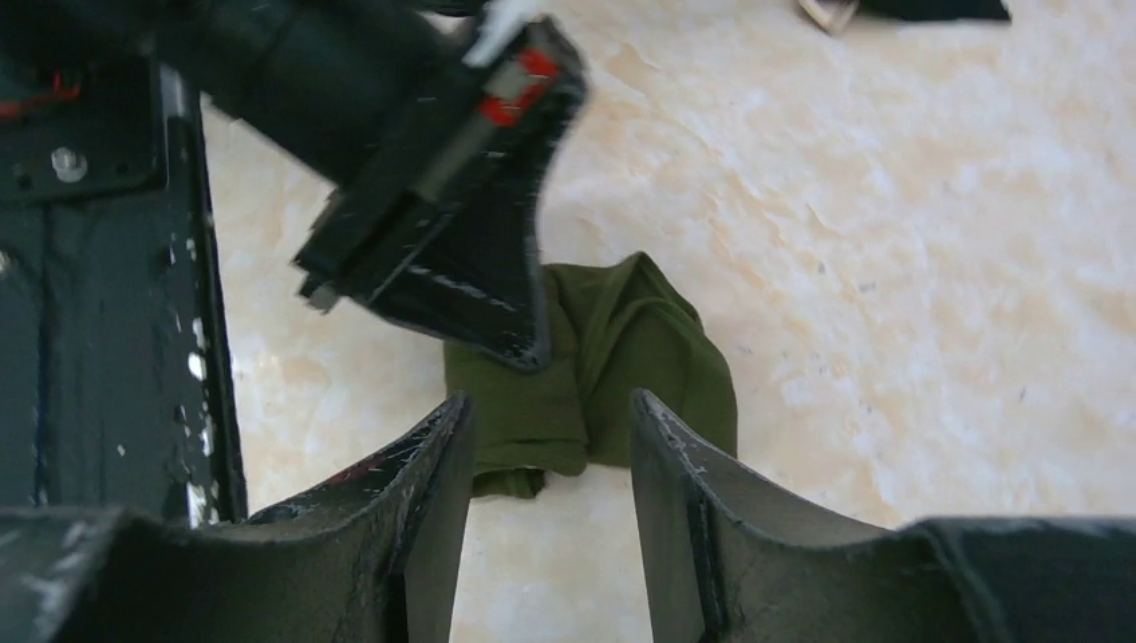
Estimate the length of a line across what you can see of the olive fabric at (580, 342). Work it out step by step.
True size ≈ 9.3 cm
Opposite edges: (564, 264), (606, 464)
Size in pixels = sqrt((606 - 564)^2 + (464 - 264)^2) = 204 px
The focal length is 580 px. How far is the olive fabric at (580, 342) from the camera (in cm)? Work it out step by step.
Distance from the camera = focal length * true size / size in pixels = 580 * 9.3 / 204 = 26.4 cm
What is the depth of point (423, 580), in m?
0.093
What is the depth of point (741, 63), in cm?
36.5
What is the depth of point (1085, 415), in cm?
28.7
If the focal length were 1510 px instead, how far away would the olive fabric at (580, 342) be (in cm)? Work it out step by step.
Distance from the camera = focal length * true size / size in pixels = 1510 * 9.3 / 204 = 68.8 cm
